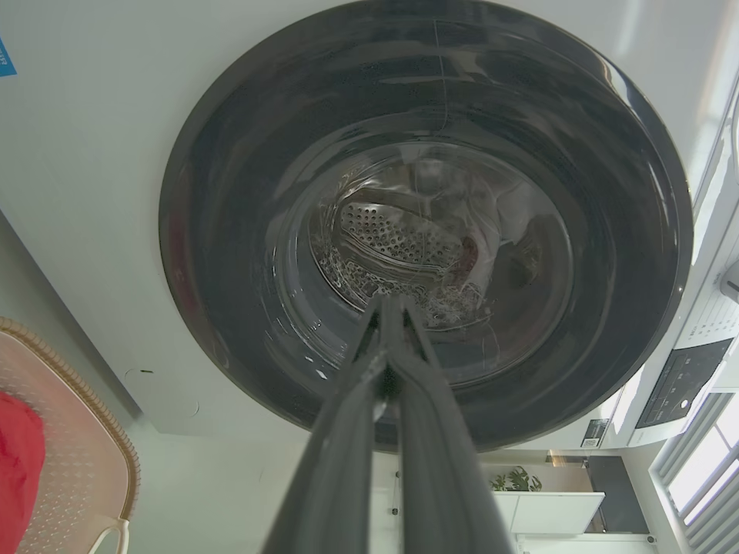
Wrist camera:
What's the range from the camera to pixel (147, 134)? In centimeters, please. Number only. 33.3
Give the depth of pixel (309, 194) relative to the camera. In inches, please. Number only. 14.1
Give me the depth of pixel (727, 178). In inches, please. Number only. 11.7
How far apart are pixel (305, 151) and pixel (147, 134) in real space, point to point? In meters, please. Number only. 0.142
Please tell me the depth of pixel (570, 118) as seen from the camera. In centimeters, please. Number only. 26.2
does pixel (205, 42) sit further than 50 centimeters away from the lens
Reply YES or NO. NO
